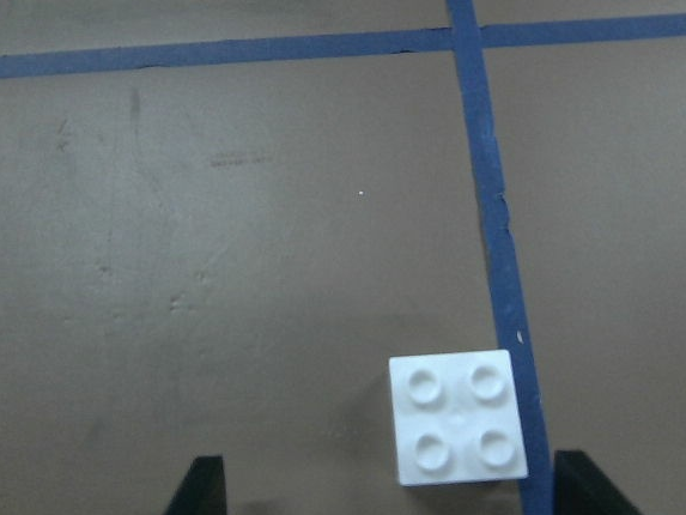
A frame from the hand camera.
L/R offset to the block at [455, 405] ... 1.7 cm right
